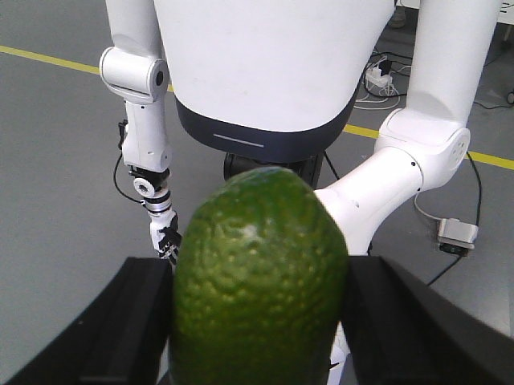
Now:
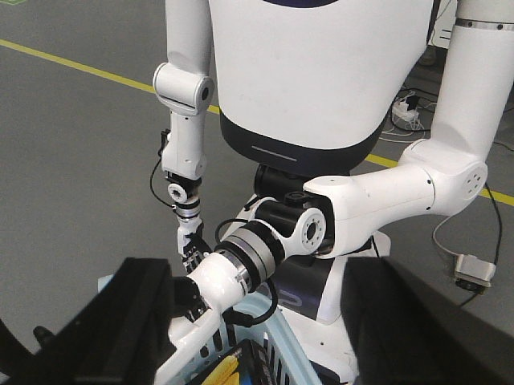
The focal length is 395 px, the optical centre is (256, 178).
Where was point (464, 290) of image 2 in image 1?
[448, 254]
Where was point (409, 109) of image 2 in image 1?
[382, 74]
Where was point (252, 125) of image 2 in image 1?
[211, 112]
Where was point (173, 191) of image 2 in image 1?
[140, 186]
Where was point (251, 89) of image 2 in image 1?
[205, 71]
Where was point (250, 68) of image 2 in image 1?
[201, 47]
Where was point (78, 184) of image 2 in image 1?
[45, 182]
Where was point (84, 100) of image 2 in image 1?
[43, 92]
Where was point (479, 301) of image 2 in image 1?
[463, 263]
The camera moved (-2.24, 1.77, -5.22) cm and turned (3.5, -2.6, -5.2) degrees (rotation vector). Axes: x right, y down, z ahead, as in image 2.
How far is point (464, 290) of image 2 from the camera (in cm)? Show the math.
Match in image 1: (448, 254)
Lens distortion: small
Without the rotation = (448, 254) rotated by (-3.5, 2.6, 5.2) degrees = (465, 300)
Shift in y = 300 − 290 = 10 px
Pixels from centre = 300 − 178 = 122 px
Depth = (focal length × move down − pixels from centre × move ahead) ÷ shift = (395 × 1.77 − 122 × (-5.22)) ÷ 10 = (699.15 − (-636.84)) ÷ 10 = 1335.99 ÷ 10 = 133.6 cm
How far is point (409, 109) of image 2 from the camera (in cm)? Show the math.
Match in image 1: (382, 74)
Lens distortion: small
Without the rotation = (382, 74) rotated by (-3.5, 2.6, 5.2) degrees = (408, 111)
Shift in y = 111 − 109 = 2 px, too small to triangulate
Depth by eye ≈ 208.9 cm
